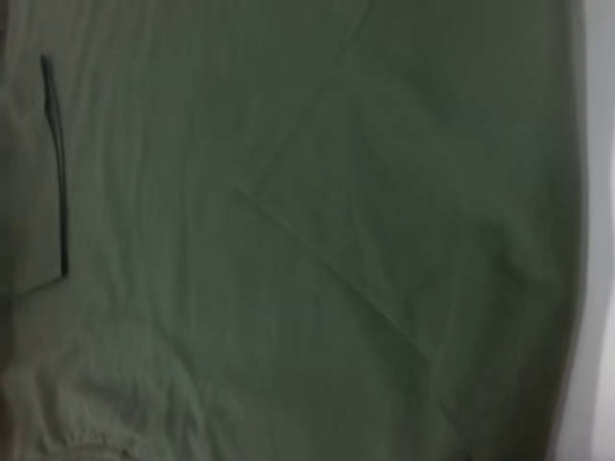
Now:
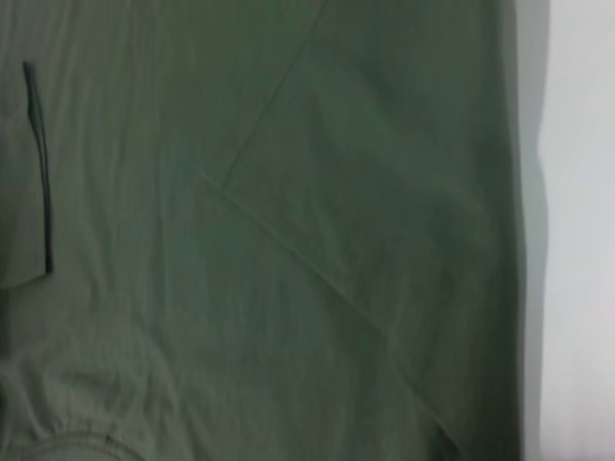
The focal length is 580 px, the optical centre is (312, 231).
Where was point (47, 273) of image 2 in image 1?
[63, 276]
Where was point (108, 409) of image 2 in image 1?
[125, 423]
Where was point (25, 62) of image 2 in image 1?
[43, 55]
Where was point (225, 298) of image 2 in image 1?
[255, 309]
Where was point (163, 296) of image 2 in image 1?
[187, 305]
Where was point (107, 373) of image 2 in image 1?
[124, 384]
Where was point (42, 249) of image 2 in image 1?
[57, 251]
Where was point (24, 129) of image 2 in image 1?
[40, 125]
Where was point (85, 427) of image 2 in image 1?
[99, 441]
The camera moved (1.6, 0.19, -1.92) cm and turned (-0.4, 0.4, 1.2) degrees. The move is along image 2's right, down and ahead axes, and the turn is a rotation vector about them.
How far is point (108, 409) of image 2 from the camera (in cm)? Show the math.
In image 1: (125, 423)
Lens distortion: small
Corrected for the turn = (125, 423) rotated by (0.4, -0.4, -1.2) degrees = (125, 423)
Shift in x = 125 - 108 = 17 px
Pixels from centre = 125 - 312 = -187 px
Depth = (focal length × move right - pixels from centre × move ahead) / shift = (580 × 1.6 - (-187) × (-1.92)) / 17 = (928 - 359.04) / 17 = 568.96 / 17 = 33.5 cm
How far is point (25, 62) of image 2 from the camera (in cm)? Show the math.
In image 1: (43, 55)
Lens distortion: small
Corrected for the turn = (43, 55) rotated by (0.4, -0.4, -1.2) degrees = (34, 56)
Shift in x = 34 - 25 = 9 px, too small to triangulate
Depth ≈ 48.1 cm
